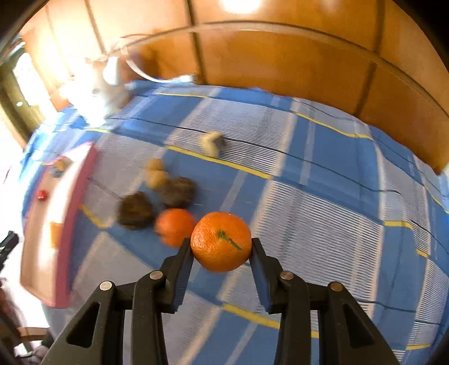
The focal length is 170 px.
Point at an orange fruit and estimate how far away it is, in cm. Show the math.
Position in the image: (220, 240)
Opposite edges: (190, 242), (251, 242)
Size in the image = 251 - 190 = 61 px
Actual size: about 3.9 cm
Depth = focal length * actual size / size in the image = 170 * 3.9 / 61 = 10.9 cm
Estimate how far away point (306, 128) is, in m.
0.255
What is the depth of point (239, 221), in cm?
11.3
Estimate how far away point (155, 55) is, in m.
0.340
